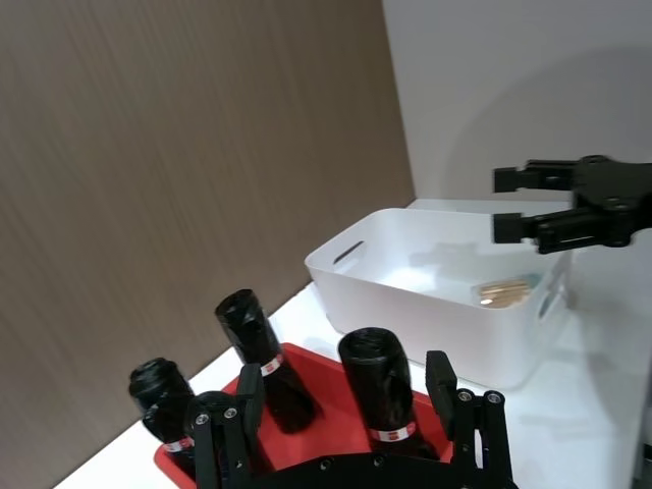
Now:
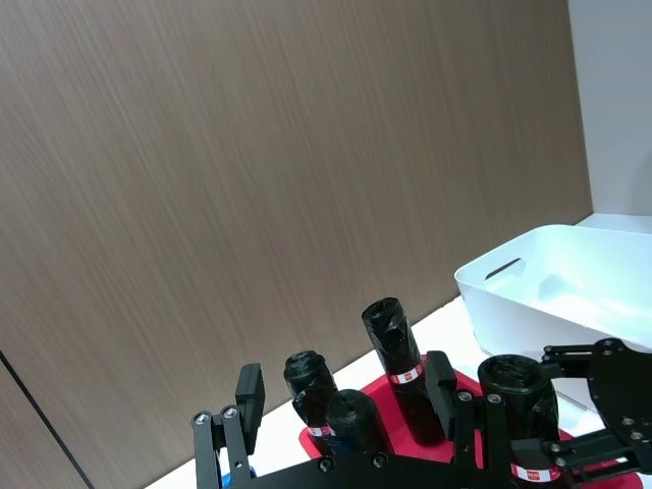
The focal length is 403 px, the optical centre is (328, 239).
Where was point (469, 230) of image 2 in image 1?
[315, 218]
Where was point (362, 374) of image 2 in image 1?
[221, 374]
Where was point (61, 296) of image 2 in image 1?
out of view
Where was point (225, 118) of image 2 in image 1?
[24, 92]
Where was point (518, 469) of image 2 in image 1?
[379, 433]
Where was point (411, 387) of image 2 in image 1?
[273, 378]
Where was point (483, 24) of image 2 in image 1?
[317, 18]
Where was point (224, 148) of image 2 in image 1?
[26, 129]
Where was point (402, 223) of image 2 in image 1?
[251, 213]
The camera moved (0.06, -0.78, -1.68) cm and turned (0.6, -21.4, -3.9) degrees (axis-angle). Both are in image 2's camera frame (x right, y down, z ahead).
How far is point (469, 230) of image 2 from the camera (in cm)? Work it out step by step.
Same point in image 1: (315, 218)
Lens distortion: small
With the camera's turn undone = (315, 218) rotated by (-0.6, 21.4, 3.9) degrees = (472, 226)
Disparity in y = 226 - 230 = -4 px, too small to triangulate
Estimated depth ≈ 70.2 cm
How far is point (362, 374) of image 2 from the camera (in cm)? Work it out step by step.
Same point in image 1: (221, 374)
Lens distortion: small
With the camera's turn undone = (221, 374) rotated by (-0.6, 21.4, 3.9) degrees = (365, 372)
Disparity in x = 365 - 362 = 3 px, too small to triangulate
Estimated depth ≈ 59.9 cm
